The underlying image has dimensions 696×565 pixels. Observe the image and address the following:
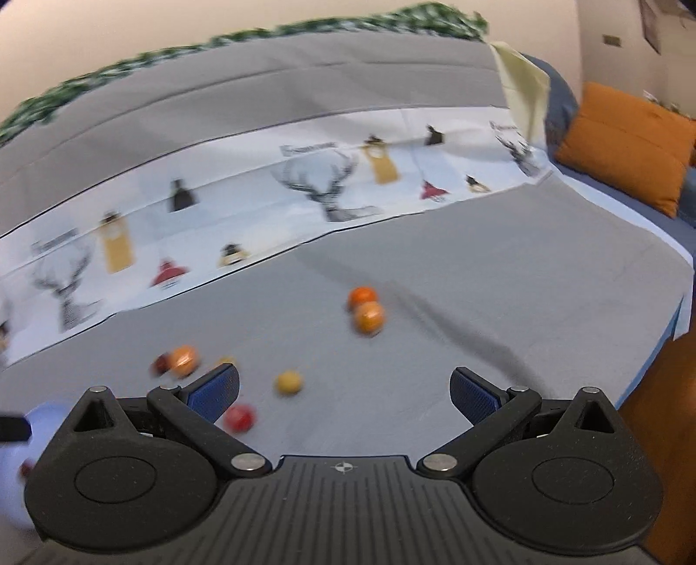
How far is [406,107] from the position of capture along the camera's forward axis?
707 mm

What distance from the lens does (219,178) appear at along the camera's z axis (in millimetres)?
608

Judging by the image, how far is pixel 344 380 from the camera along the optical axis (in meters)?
0.352

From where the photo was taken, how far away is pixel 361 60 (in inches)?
25.28

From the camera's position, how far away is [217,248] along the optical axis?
0.612 meters

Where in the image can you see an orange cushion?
(627,144)

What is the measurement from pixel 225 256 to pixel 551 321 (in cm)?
56.8

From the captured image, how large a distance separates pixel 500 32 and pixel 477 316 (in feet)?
3.504

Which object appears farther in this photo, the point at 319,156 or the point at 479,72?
the point at 479,72

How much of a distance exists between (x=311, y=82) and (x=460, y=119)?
1.348 ft

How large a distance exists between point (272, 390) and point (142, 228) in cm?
47.0

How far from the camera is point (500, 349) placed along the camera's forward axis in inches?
13.70

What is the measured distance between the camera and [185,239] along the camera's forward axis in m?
0.603

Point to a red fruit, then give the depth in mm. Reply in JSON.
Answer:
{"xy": [239, 418], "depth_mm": 303}

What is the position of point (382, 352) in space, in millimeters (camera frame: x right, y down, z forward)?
(43, 72, 379)

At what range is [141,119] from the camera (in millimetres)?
509

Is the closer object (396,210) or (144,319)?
(144,319)

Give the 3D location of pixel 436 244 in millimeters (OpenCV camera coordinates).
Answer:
(161, -85, 564)

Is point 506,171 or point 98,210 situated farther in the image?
point 506,171
